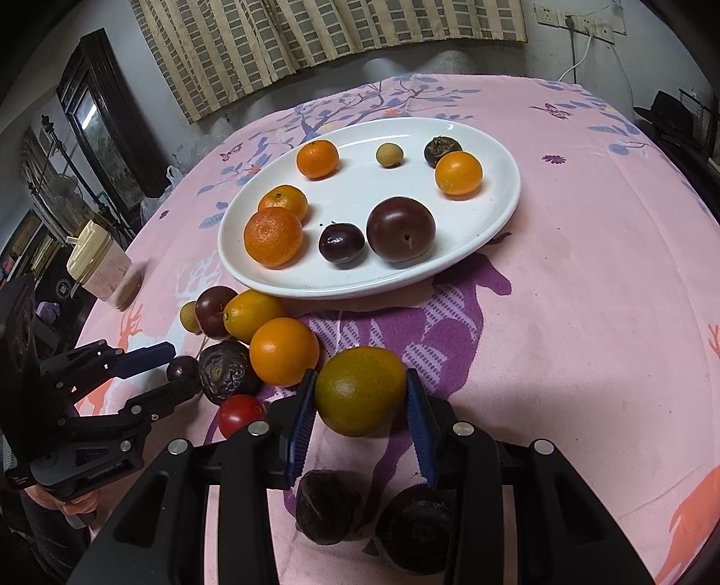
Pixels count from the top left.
Please report the distance between the lens and pixel <289, 477>.
a) 0.066 metres b) 0.117 metres c) 0.207 metres d) 0.367 metres
a
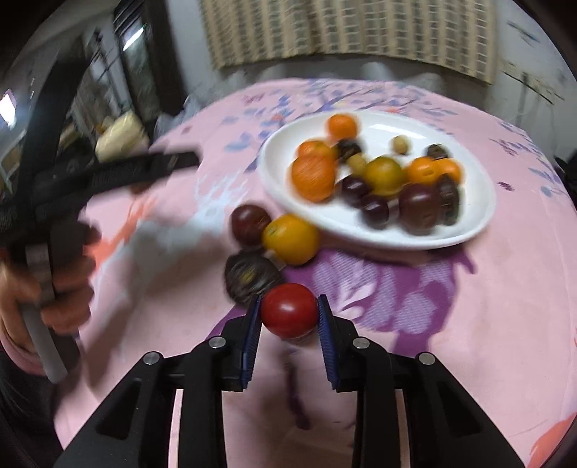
Please report the distance between the lens and pixel <172, 196>.
a) 0.136 metres b) 0.263 metres
b
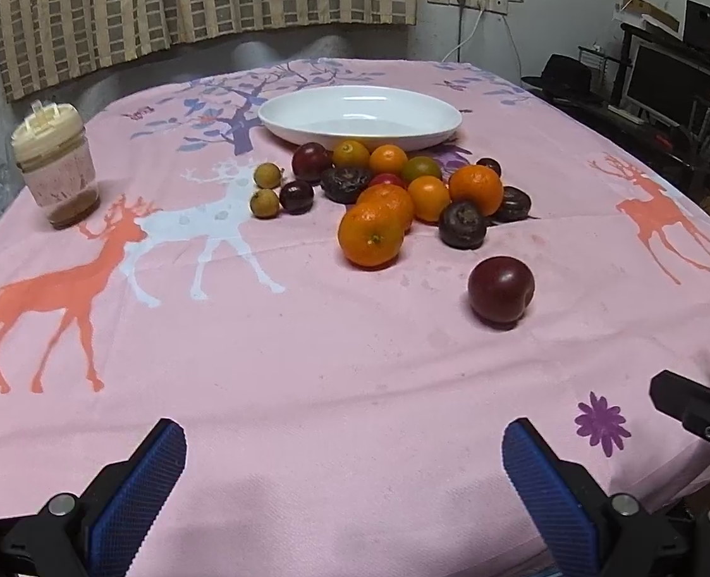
Please report the distance between the lens and pixel <655, 144>.
a) 0.844 metres b) 1.346 metres
a
